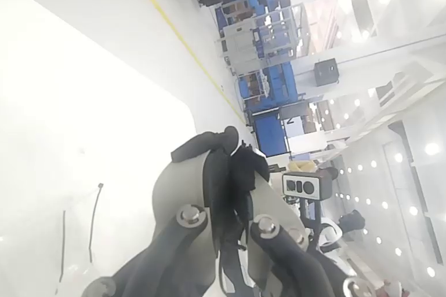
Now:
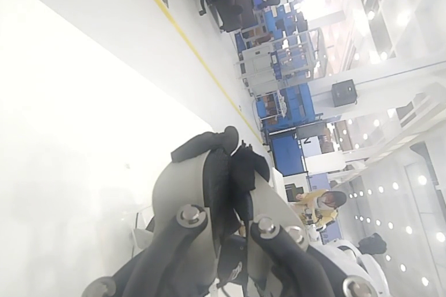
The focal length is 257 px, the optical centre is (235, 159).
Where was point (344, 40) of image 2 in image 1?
[326, 17]
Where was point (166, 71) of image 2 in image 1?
[141, 47]
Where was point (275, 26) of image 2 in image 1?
[257, 2]
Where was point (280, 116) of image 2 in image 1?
[263, 96]
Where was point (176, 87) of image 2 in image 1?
[152, 65]
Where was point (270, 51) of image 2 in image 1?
[252, 28]
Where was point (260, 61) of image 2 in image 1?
[241, 39]
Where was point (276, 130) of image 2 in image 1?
[260, 111]
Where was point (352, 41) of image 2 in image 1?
[335, 19]
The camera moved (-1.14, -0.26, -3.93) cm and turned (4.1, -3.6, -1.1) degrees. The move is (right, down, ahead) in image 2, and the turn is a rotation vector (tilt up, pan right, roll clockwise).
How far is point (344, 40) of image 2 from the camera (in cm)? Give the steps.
In image 1: (326, 17)
Lens distortion: small
Without the rotation = (326, 17) rotated by (-4.1, 3.6, 1.1) degrees = (343, 39)
Shift in x = 343 − 344 = -1 px, too small to triangulate
Estimated depth ≈ 675.3 cm
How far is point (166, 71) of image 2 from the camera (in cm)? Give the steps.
In image 1: (141, 47)
Lens distortion: small
Without the rotation = (141, 47) rotated by (-4.1, 3.6, 1.1) degrees = (163, 69)
Shift in x = 163 − 166 = -3 px, too small to triangulate
Estimated depth ≈ 217.0 cm
